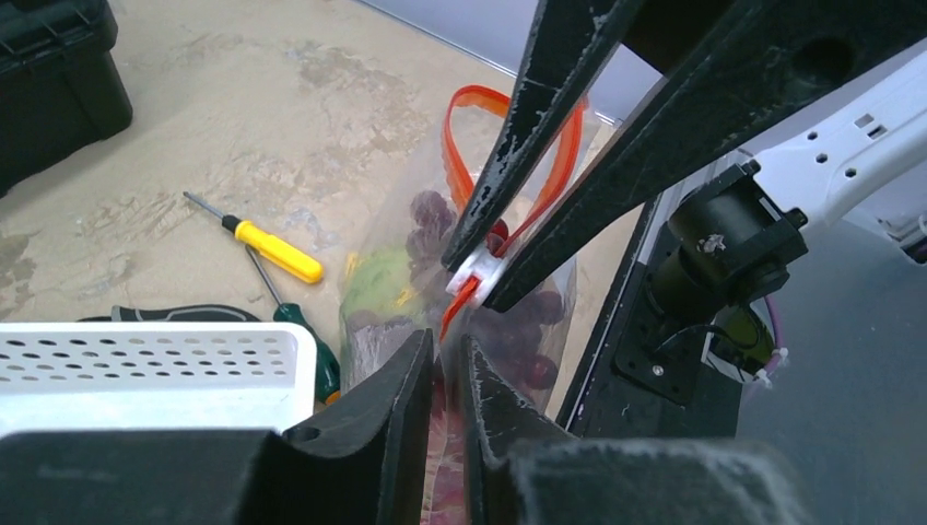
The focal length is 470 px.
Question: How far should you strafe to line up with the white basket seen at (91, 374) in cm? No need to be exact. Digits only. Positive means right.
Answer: -23

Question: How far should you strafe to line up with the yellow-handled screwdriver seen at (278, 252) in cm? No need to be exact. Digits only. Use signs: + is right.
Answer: -15

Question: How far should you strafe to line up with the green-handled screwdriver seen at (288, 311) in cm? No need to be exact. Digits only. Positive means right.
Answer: -13

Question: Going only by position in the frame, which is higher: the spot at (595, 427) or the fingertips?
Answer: the fingertips

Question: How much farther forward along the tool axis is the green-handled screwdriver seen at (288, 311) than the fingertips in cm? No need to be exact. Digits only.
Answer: 13

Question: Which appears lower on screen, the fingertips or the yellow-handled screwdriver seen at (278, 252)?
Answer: the fingertips

